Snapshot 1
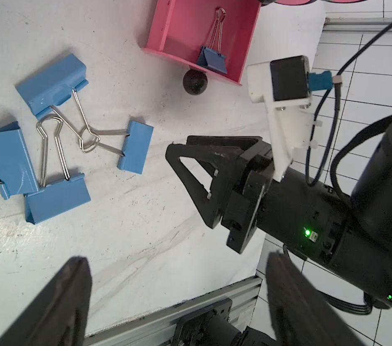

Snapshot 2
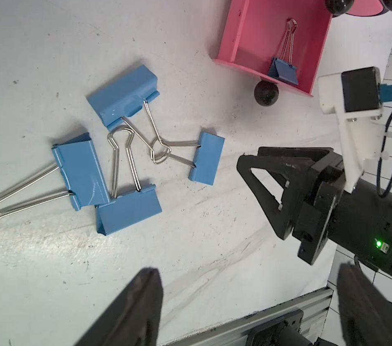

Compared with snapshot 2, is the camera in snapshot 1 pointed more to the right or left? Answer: right
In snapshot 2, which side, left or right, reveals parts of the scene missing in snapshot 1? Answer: left
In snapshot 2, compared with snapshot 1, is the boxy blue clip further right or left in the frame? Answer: right
